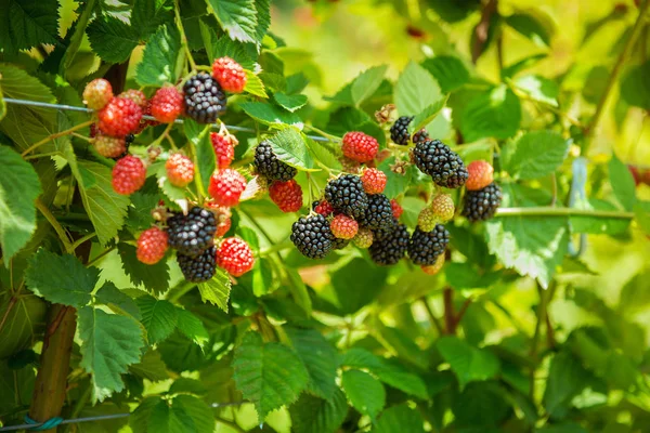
<question>Could you estimate how far the green leaf located at 107,348 is from the camera?</question>
<answer>Depth: 0.465 m.</answer>
<question>depth from camera for the spot at 199,211</question>
<answer>Roughly 0.442 m from the viewpoint.</answer>
<question>Estimate how far from the lens the thorny stem located at 55,136 is.</question>
<answer>0.460 m or so.</answer>
<question>does the blackberry located at 440,163 exceed 0.3 m in distance from the camera</question>
<answer>Yes</answer>
